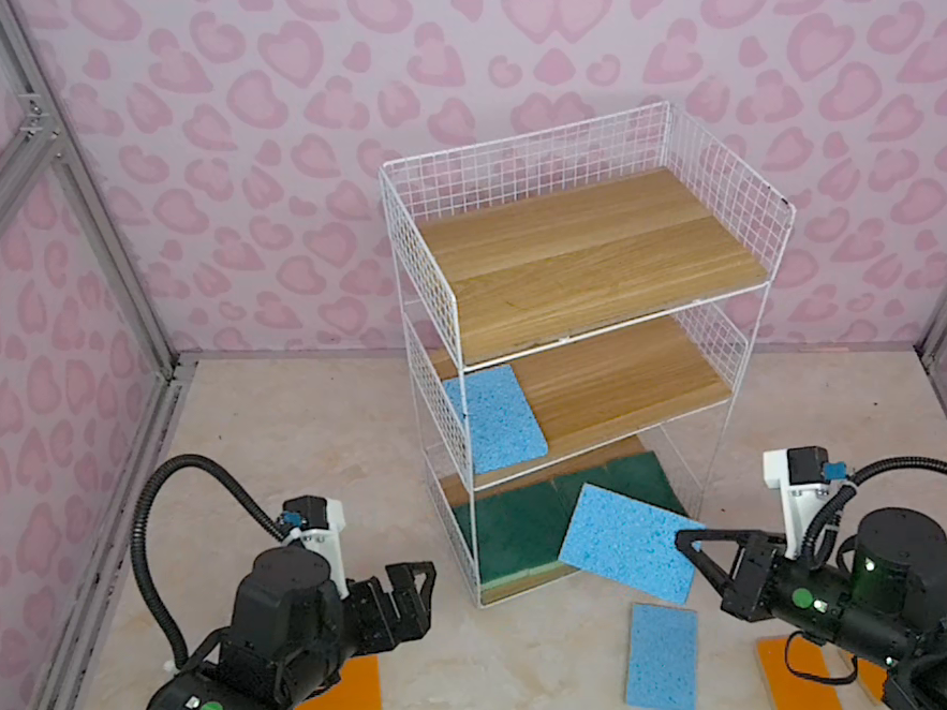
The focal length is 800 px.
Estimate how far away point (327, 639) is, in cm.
64.4
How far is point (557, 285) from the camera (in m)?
0.711
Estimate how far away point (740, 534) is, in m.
0.672
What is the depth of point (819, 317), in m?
1.219
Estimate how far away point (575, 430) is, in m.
0.814
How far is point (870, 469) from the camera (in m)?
0.649
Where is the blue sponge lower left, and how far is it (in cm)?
(503, 426), 80.4 cm
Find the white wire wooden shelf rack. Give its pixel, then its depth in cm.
(568, 295), 70.0 cm
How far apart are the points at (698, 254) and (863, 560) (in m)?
0.315
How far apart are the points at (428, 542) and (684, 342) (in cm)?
40.5
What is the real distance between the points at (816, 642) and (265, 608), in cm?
42.3
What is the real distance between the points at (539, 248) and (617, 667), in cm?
48.3
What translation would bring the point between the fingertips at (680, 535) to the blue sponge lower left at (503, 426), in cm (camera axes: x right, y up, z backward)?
-16.0, 9.8, -8.0
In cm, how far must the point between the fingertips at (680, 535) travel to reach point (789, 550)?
10.9
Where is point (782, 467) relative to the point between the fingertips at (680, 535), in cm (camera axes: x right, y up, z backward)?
7.0, 6.6, 6.3
